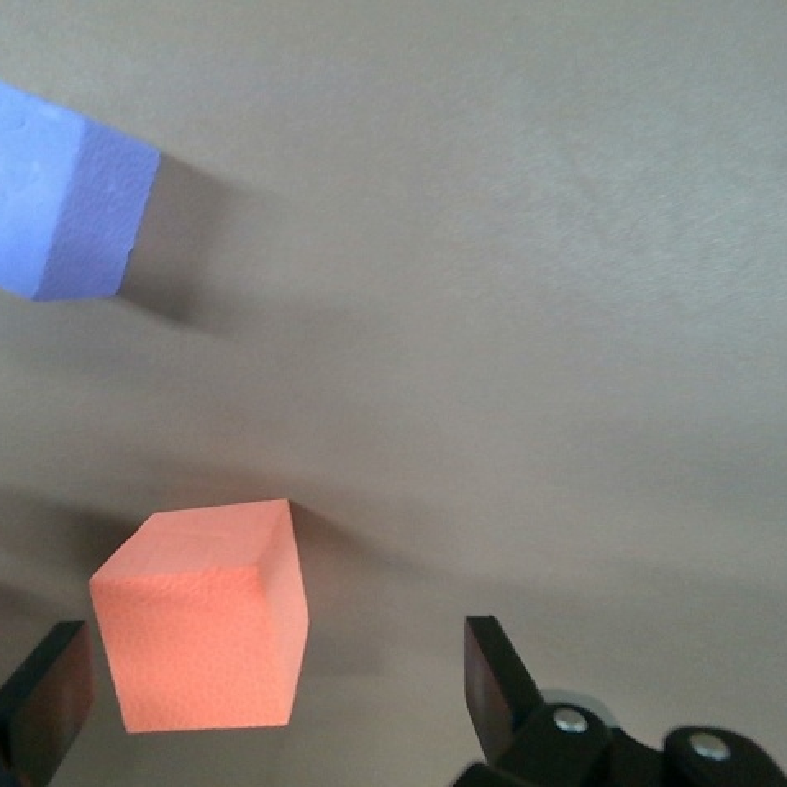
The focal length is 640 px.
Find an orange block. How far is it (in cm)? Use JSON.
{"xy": [199, 602], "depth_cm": 20.4}
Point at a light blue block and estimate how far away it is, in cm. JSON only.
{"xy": [2, 184], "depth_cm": 18.7}
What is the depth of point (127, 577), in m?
0.206
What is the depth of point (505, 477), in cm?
24.6
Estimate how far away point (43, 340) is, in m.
0.258
